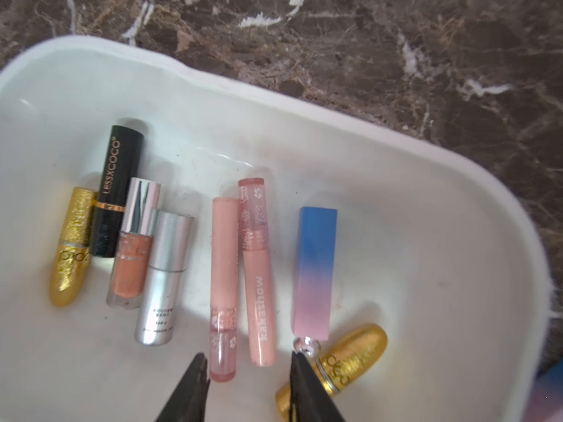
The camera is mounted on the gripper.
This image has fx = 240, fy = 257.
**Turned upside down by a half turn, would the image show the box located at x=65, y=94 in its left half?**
No

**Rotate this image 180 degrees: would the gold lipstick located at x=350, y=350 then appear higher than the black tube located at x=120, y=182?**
Yes

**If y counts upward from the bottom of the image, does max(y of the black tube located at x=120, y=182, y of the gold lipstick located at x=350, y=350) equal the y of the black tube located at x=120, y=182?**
Yes

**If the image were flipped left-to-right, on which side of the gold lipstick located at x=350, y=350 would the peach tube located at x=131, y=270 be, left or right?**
Right

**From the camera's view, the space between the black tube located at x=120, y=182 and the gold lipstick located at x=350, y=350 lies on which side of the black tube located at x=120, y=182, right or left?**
Right

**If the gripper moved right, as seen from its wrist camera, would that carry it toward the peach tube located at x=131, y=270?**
No

